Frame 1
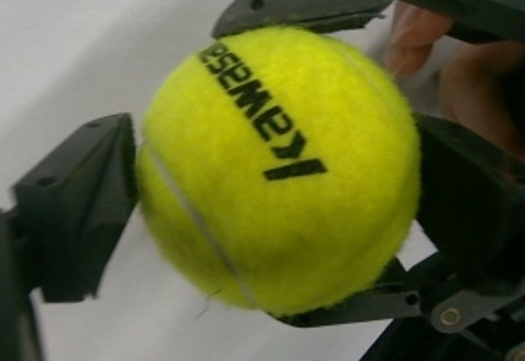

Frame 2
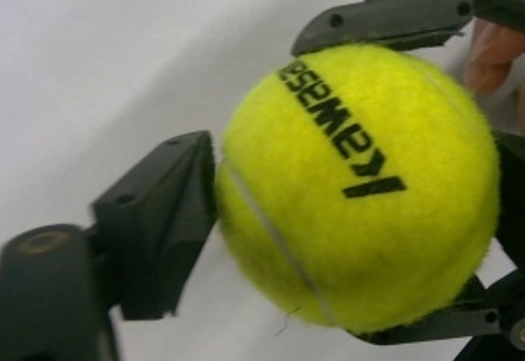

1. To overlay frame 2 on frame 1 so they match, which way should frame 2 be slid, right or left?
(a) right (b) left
b
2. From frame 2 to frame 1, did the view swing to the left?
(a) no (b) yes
a
